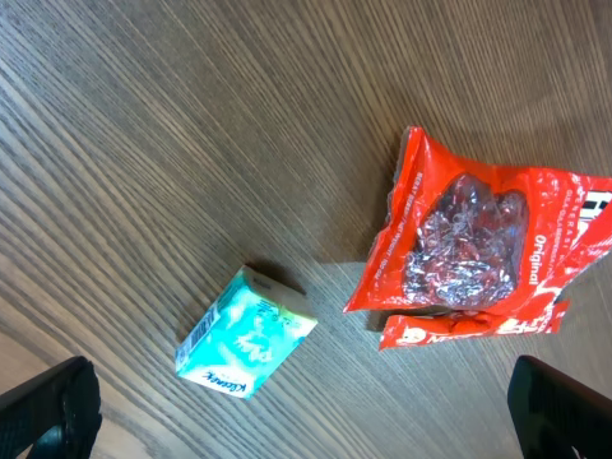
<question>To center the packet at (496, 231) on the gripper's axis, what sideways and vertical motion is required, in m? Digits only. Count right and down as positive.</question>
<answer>(0.106, 0.028)</answer>
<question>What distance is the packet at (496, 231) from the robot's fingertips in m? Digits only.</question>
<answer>0.172</answer>
